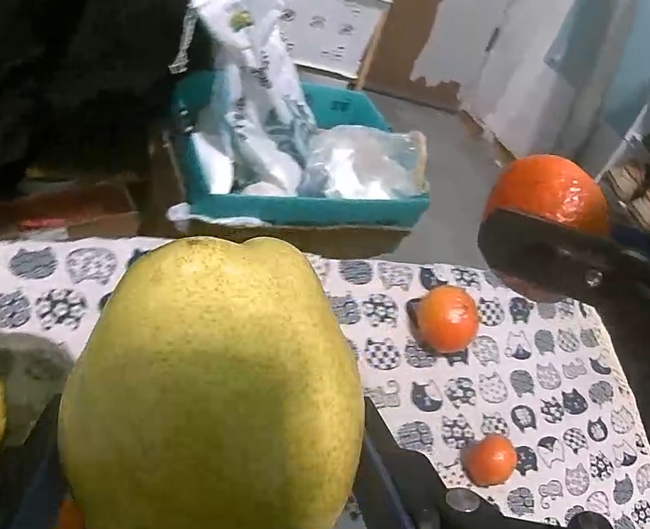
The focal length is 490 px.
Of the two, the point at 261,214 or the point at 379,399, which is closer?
the point at 379,399

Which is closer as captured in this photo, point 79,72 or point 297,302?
point 297,302

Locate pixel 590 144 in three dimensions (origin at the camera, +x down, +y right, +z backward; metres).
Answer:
(-0.406, 0.947, -1.471)

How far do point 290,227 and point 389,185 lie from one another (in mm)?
178

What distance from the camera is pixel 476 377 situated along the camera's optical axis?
1.650ft

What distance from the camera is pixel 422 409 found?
446 millimetres

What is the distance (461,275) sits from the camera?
56.1 cm

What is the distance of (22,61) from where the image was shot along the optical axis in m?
0.426

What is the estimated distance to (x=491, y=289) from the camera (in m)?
0.567

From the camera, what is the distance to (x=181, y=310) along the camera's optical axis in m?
0.077

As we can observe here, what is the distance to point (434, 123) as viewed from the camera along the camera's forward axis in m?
1.872

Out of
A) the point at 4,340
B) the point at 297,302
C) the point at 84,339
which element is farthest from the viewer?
the point at 84,339

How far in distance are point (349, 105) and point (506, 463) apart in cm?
64.3

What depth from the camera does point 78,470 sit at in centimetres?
7.2

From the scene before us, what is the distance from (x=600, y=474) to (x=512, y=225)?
51.0 cm

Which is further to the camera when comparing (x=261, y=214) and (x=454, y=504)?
(x=261, y=214)

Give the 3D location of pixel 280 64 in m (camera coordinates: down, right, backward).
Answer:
(-0.297, -0.055, -0.677)

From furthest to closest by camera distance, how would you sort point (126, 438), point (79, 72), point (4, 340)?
point (79, 72) → point (4, 340) → point (126, 438)

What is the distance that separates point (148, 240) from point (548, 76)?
5.873ft

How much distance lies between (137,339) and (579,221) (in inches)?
5.18

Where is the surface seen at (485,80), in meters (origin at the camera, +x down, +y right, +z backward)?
(-0.763, 0.719, -1.893)

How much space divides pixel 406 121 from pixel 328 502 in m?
1.811

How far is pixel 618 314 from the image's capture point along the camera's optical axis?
112mm
